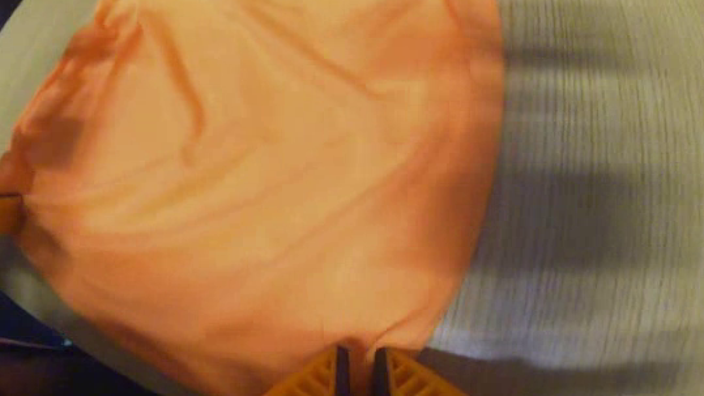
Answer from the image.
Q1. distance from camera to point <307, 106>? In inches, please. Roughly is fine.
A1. 7 inches

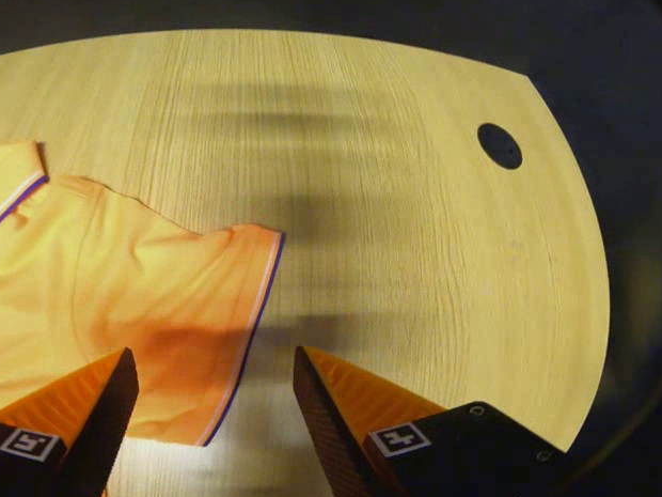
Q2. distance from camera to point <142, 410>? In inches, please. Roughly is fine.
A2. 6 inches

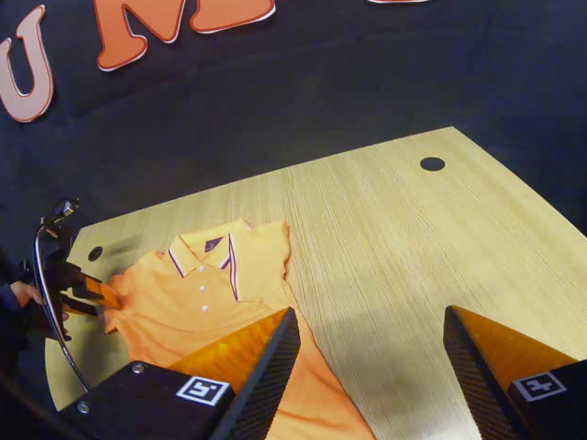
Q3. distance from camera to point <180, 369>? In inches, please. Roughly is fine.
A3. 4 inches

